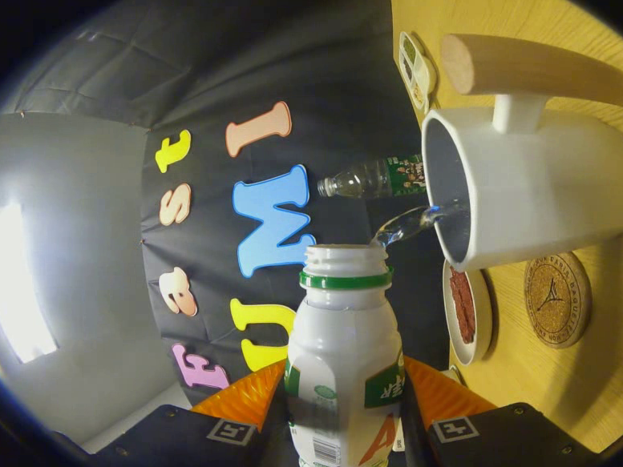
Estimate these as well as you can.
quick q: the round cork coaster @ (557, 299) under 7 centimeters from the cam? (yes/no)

No

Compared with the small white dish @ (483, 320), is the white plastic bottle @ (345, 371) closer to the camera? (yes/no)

Yes

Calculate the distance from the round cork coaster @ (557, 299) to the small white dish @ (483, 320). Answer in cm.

Looks like 13 centimeters.

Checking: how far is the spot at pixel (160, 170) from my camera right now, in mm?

Approximately 1026 millimeters.

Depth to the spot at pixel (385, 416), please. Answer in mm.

Depth: 83 millimeters.

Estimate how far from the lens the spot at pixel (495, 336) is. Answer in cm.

Roughly 22 centimeters from the viewpoint.

